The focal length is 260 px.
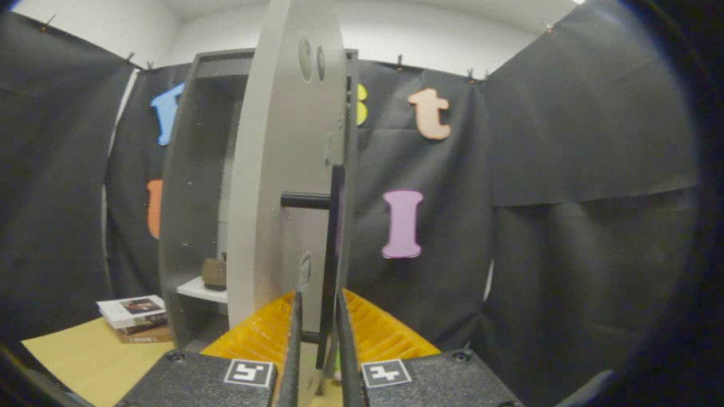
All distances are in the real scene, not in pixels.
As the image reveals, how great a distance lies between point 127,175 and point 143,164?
0.367 ft

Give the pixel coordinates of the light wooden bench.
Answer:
[92, 364]

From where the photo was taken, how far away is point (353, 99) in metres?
0.537

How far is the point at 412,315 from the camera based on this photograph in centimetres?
114.8

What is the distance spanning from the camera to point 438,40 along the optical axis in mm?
1431

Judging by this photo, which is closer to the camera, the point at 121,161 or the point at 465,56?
the point at 121,161

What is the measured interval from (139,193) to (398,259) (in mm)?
1235

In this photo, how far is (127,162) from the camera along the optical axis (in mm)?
854

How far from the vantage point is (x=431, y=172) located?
3.737 feet

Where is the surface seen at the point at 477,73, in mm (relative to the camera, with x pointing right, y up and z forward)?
(687, 811, 1195)

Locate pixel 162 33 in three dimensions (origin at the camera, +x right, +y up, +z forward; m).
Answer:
(-1.566, 1.680, 1.219)

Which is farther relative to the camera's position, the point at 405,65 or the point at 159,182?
the point at 405,65

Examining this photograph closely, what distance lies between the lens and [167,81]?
93.7cm

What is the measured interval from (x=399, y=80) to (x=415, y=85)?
0.086 m

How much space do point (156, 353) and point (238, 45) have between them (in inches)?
82.27

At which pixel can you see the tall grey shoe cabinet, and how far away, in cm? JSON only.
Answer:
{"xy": [195, 164], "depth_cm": 52.9}

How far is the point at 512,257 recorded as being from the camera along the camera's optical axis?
1004 millimetres

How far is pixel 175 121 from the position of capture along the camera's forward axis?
1.404 feet
